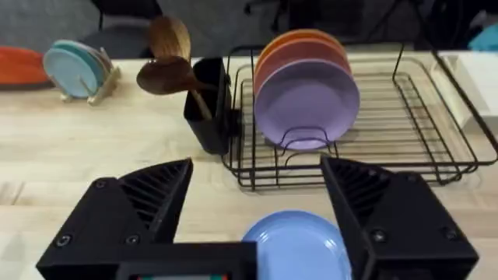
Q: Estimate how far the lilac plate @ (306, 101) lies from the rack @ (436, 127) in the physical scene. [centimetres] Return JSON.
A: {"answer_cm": 25.9}
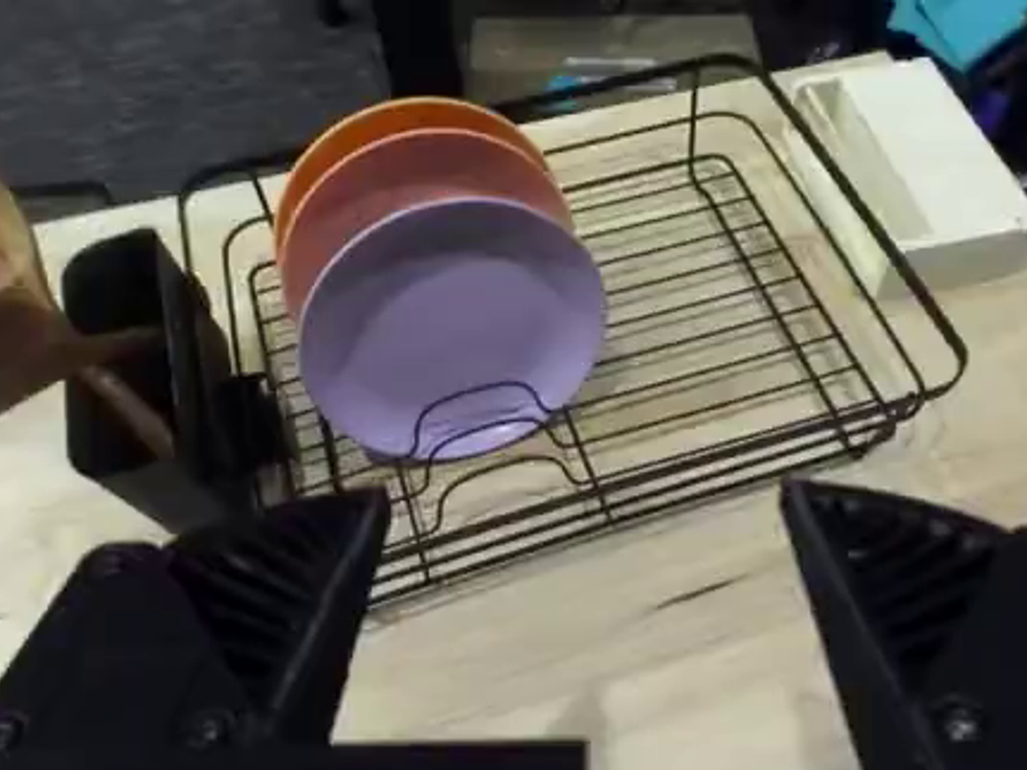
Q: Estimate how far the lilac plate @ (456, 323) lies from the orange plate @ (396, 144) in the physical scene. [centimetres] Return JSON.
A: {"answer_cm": 10.3}
